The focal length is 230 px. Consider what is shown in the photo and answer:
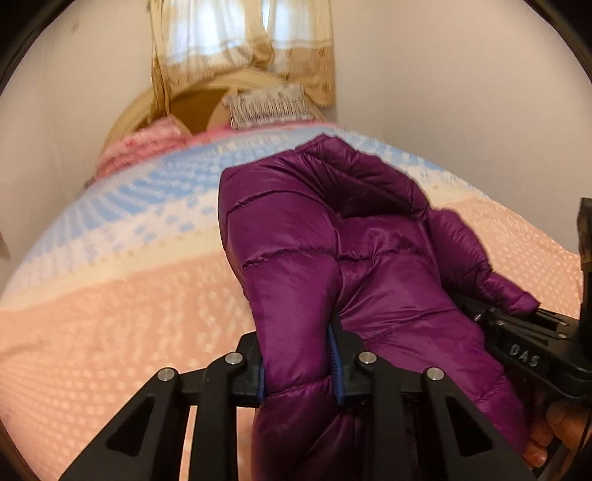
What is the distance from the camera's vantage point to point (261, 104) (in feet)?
4.178

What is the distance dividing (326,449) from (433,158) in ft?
5.888

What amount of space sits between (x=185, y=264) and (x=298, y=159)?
0.219m

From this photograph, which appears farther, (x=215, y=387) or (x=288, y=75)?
(x=288, y=75)

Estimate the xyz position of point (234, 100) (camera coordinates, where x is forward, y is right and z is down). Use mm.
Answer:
(1285, -453, -1083)

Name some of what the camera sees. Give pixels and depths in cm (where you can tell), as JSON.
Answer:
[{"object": "pink blanket", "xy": [141, 148], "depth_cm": 97.5}, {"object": "purple puffer jacket", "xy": [333, 252]}]

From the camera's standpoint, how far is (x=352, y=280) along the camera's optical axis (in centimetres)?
13.3

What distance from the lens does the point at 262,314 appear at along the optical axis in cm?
9.7

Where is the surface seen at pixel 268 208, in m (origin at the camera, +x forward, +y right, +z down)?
(0.138, -0.019, -0.029)

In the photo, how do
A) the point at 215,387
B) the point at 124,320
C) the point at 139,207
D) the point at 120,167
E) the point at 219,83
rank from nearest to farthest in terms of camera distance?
the point at 215,387 → the point at 124,320 → the point at 139,207 → the point at 120,167 → the point at 219,83

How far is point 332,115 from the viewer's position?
164.7 cm

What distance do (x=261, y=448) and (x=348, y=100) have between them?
2097 mm

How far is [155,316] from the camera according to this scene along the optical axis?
21.8 cm

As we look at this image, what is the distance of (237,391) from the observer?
0.065 metres

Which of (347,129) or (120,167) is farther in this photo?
(347,129)

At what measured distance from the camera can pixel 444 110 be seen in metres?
1.055

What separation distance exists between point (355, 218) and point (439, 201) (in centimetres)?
34.7

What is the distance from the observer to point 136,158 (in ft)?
3.166
